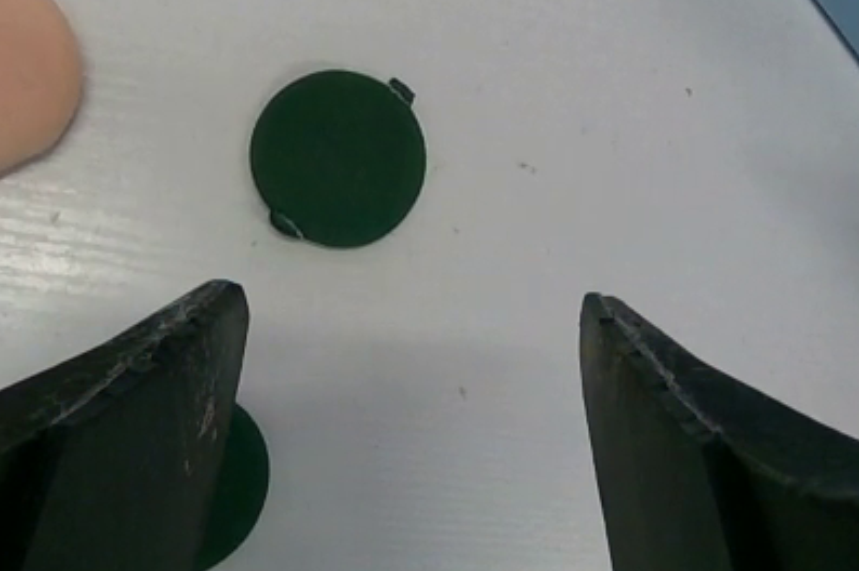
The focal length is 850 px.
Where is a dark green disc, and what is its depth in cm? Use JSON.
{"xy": [338, 150], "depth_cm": 25.3}
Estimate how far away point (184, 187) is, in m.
0.24
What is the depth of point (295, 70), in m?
0.26
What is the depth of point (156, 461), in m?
0.11
